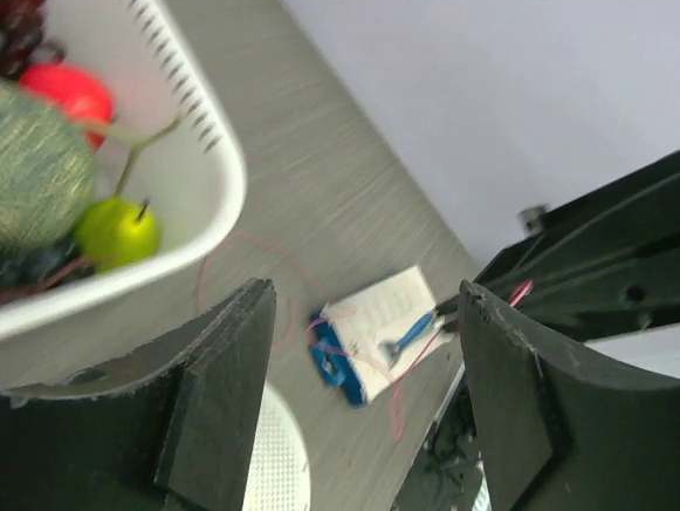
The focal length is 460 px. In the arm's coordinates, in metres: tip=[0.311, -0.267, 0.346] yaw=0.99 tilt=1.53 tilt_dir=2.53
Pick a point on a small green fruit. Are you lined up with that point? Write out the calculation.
Small green fruit: pixel (118, 232)
Where the gripper would land if it went straight down: (104, 454)
Gap right in the picture: about -0.055 m (measured parallel to the ground, though from here the point appears right of the landing spot)
Gap up in the picture: about 0.134 m
Picture right, in the arm's axes = (cos(yaw), sin(yaw)) = (cos(0.99), sin(0.99)) = (0.549, 0.836)
Picture up, in the arm's axes = (-sin(yaw), cos(yaw)) = (-0.836, 0.549)
Move = gap right * picture right + gap up * picture up = -0.055 * (0.549, 0.836) + 0.134 * (-0.836, 0.549) = (-0.142, 0.028) m
Target = tip + move = (0.311, -0.267) + (-0.142, 0.028) = (0.169, -0.239) m
Distance to move = sqrt((-0.142)^2 + 0.028^2) = 0.145 m
Lined up (within 0.02 m)? 0.145 >= 0.02, so no
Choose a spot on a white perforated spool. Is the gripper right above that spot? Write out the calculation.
White perforated spool: pixel (279, 467)
Where the gripper would land if it went straight down: (104, 454)
Gap right in the picture: about 0.117 m
Gap up in the picture: about -0.005 m
Picture right, in the arm's axes = (cos(yaw), sin(yaw)) = (cos(0.99), sin(0.99)) = (0.549, 0.836)
Picture up, in the arm's axes = (-sin(yaw), cos(yaw)) = (-0.836, 0.549)
Move = gap right * picture right + gap up * picture up = 0.117 * (0.549, 0.836) + (-0.005) * (-0.836, 0.549) = (0.068, 0.095) m
Target = tip + move = (0.311, -0.267) + (0.068, 0.095) = (0.379, -0.172) m
Distance to move = sqrt(0.068^2 + 0.095^2) = 0.117 m
Lined up (within 0.02 m)? 0.117 >= 0.02, so no
